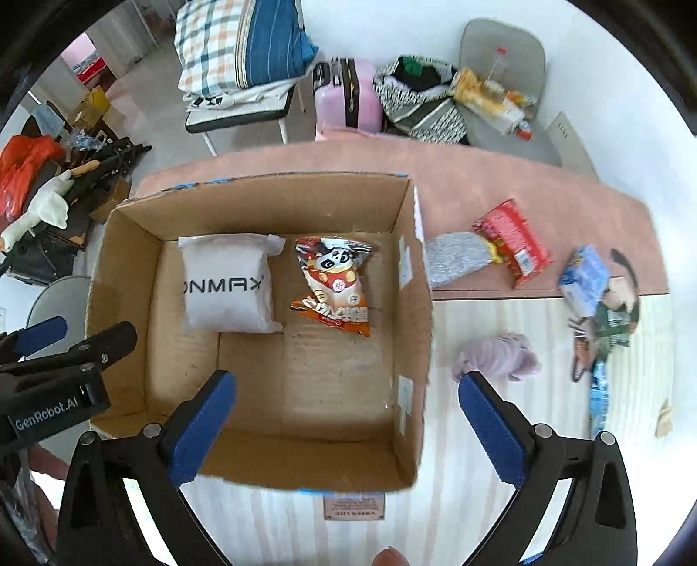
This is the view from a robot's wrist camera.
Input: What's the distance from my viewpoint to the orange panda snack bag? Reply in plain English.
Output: The range from the camera to the orange panda snack bag is 255 mm.
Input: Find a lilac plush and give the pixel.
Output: (500,355)
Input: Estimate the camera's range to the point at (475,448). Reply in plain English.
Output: The point at (475,448) has a depth from the camera of 262 mm.
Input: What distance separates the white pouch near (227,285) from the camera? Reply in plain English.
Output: The white pouch near (227,285) appears at a camera distance of 245 mm.
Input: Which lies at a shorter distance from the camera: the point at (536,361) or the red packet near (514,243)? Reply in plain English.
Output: The nearer to the camera, of the point at (536,361) and the red packet near (514,243), is the point at (536,361).
